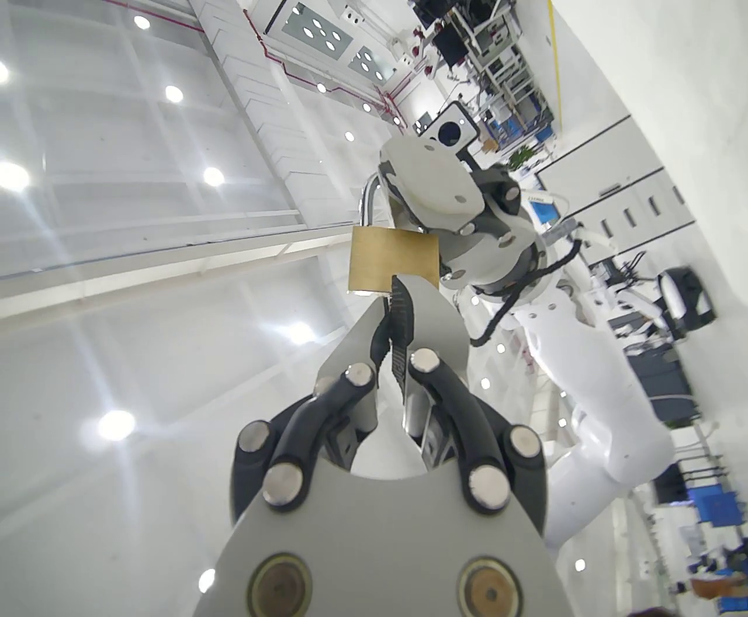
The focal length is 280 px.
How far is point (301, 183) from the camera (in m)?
4.30
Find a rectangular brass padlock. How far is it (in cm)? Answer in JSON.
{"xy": [394, 257], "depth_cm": 14.3}
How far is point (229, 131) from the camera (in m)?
4.08
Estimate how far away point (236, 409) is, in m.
2.60
